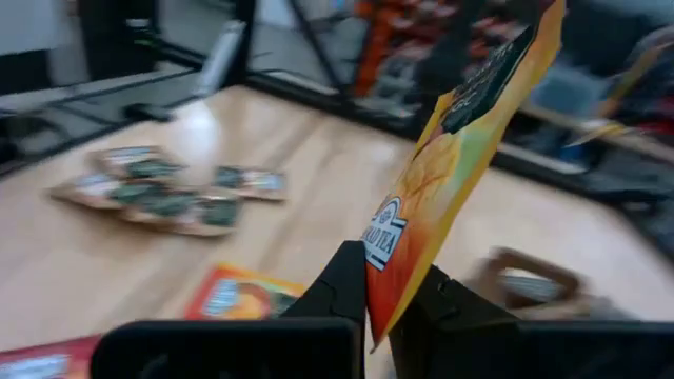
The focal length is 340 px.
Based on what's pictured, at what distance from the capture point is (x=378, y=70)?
596 millimetres

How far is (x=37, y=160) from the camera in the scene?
0.301 m

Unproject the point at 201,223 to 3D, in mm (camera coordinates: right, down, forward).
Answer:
(-114, 27, 283)

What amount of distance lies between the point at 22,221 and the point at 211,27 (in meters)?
0.515

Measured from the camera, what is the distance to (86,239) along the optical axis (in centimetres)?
24.5

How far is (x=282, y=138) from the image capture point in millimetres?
487

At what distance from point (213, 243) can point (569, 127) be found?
7.207 ft

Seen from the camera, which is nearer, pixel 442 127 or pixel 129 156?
pixel 442 127

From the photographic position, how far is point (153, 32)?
2.108 ft

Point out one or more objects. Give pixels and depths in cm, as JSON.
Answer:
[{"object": "orange tea sachet", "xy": [463, 158], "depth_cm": 6.9}]

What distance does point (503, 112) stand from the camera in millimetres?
66

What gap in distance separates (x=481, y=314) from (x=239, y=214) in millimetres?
281

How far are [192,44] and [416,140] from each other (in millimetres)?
462

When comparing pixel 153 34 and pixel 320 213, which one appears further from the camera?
pixel 153 34

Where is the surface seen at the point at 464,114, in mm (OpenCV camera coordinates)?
(29, -18, 79)

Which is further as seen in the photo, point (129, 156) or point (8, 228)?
point (129, 156)

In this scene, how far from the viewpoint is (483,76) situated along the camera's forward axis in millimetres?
82

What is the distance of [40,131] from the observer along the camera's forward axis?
307mm
